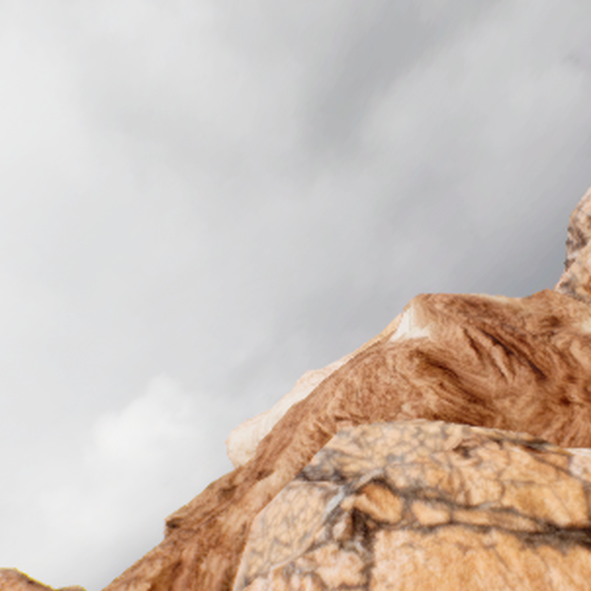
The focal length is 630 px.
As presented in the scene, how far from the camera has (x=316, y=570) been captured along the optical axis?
8.57 m

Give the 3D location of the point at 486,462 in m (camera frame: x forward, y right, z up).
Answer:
(10.01, 3.25, -2.85)

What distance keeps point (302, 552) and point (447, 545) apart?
90.2 inches

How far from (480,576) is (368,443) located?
4475 mm

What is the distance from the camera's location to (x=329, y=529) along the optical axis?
9.26m

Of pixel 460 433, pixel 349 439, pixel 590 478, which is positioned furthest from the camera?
pixel 349 439

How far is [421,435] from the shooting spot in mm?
11884

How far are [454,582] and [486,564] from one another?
0.57m

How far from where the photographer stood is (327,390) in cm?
1666

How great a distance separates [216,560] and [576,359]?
10.6 m

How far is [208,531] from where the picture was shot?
1533 cm

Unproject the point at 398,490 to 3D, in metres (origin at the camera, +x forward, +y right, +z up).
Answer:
(9.42, 1.63, -3.06)

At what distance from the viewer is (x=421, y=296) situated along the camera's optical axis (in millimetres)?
18609

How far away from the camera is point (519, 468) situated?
32.3 ft

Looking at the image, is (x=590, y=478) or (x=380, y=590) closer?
(x=380, y=590)

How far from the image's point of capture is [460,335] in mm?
16313

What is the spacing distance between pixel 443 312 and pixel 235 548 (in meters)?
8.37

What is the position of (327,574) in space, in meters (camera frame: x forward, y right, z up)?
(8.44, 0.48, -3.89)

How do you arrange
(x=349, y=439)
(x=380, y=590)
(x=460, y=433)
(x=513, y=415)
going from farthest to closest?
(x=513, y=415) > (x=349, y=439) > (x=460, y=433) > (x=380, y=590)

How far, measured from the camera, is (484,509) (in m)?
8.98

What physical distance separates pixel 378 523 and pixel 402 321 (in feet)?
29.4

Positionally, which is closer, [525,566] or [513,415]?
[525,566]
